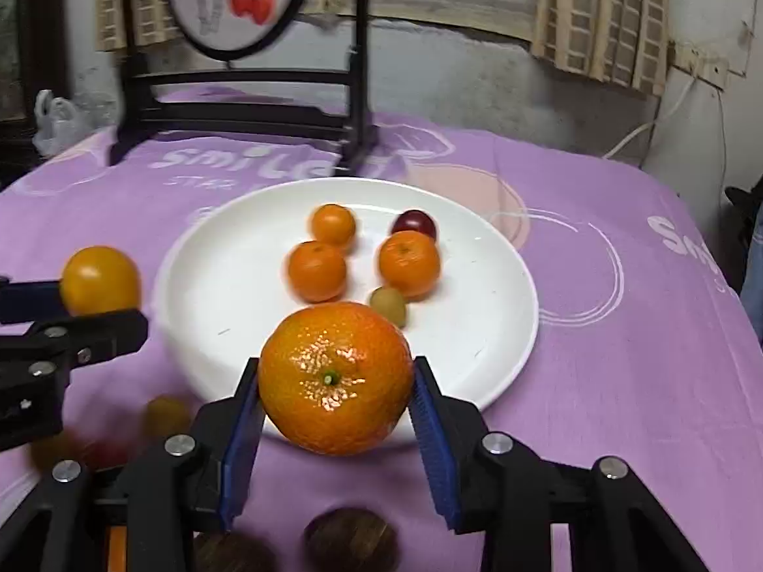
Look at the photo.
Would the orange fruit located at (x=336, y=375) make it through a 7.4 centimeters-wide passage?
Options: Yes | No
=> Yes
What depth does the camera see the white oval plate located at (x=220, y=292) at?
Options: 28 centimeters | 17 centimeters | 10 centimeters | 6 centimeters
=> 28 centimeters
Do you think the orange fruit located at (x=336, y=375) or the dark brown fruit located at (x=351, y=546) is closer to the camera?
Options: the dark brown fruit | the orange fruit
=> the orange fruit
